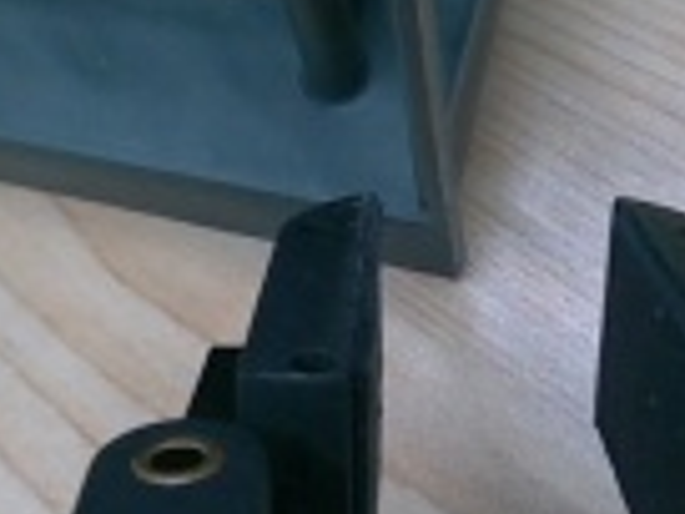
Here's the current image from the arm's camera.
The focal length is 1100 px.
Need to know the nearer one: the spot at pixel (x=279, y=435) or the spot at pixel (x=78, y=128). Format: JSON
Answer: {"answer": "spot at pixel (x=279, y=435)"}
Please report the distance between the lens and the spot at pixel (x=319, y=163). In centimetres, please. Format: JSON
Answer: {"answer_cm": 14}
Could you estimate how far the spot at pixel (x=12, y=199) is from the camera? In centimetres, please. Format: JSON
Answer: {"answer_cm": 17}
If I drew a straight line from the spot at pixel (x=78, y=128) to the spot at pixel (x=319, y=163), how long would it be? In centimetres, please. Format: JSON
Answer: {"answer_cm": 4}
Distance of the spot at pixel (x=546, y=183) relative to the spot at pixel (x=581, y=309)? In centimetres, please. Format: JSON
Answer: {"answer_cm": 2}
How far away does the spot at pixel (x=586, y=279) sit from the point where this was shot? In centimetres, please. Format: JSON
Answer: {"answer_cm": 14}
